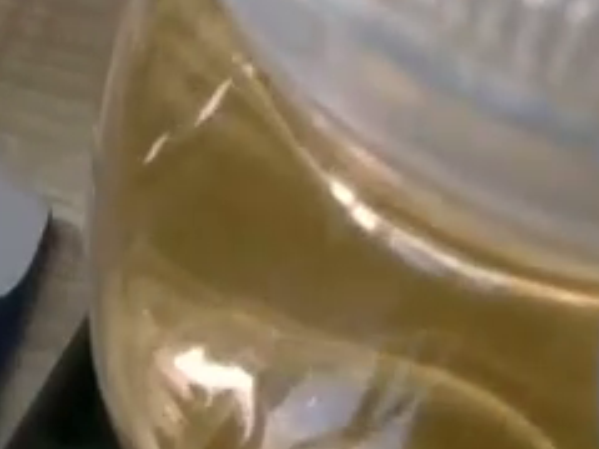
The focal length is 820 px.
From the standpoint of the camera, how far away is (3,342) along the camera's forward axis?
0.646 ft

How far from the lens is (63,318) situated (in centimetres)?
20.5

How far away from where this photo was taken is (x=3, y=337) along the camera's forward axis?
0.644 ft

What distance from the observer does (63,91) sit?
0.777 ft

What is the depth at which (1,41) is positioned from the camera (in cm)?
24.8

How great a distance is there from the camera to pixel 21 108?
0.235 m
